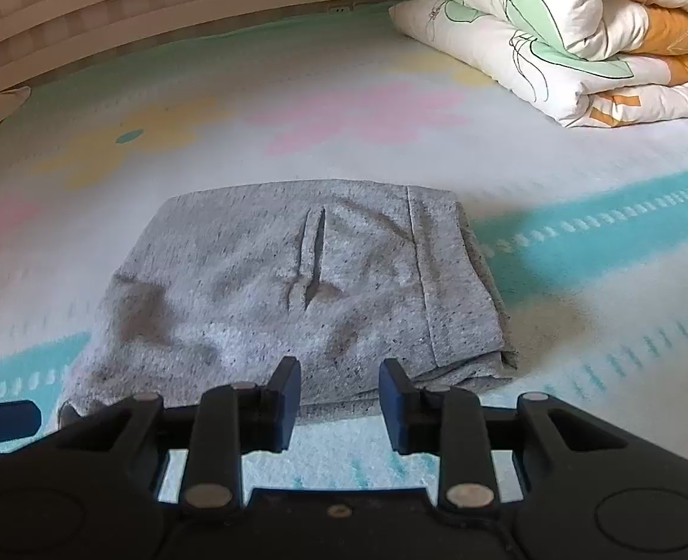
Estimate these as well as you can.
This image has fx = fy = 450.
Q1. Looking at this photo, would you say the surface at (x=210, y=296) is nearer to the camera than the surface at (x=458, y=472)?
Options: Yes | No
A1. No

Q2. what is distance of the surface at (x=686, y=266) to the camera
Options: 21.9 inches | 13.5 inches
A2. 13.5 inches

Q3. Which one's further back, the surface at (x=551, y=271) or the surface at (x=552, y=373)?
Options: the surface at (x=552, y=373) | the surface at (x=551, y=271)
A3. the surface at (x=551, y=271)

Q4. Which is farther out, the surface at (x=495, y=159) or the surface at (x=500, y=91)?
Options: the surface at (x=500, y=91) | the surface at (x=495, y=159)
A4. the surface at (x=500, y=91)

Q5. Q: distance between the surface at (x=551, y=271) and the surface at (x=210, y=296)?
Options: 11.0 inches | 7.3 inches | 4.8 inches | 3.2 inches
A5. 11.0 inches

